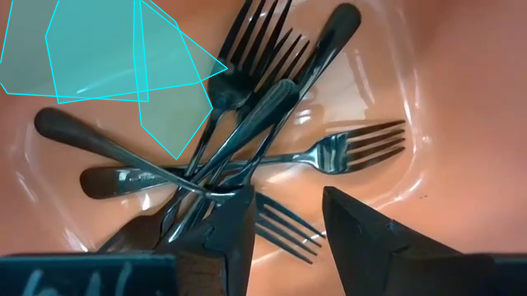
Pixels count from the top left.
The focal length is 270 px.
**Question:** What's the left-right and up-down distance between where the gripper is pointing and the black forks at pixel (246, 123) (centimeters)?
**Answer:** left by 2.2 and up by 1.7

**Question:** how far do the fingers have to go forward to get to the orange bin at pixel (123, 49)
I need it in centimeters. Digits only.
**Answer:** 5.3

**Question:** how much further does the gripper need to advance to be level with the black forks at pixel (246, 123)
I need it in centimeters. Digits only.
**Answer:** 5.5

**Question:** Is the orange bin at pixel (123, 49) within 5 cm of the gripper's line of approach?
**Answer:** nope

